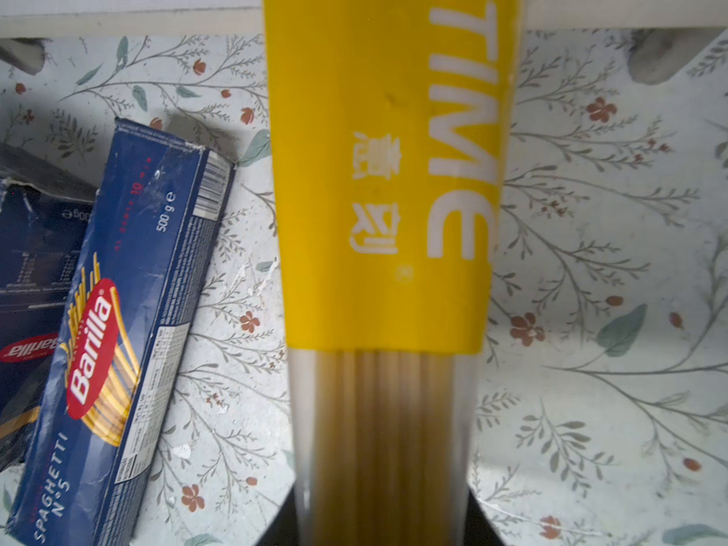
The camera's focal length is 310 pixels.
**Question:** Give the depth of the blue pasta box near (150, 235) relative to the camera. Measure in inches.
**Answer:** 7.3 inches from the camera.

